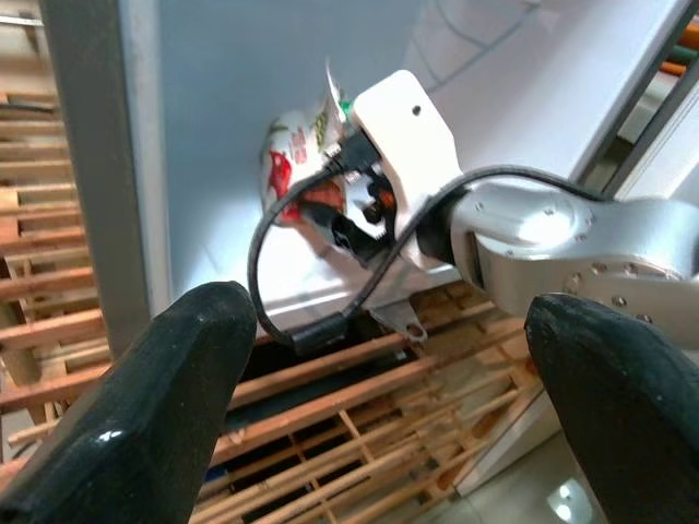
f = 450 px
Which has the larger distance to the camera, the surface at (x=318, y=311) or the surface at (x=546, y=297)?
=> The surface at (x=318, y=311).
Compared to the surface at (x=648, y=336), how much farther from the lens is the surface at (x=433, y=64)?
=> 0.427 m.
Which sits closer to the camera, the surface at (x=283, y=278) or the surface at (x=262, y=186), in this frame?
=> The surface at (x=283, y=278).
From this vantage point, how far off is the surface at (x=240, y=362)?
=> 0.093 m.
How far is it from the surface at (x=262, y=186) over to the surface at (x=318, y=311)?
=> 0.119 m.
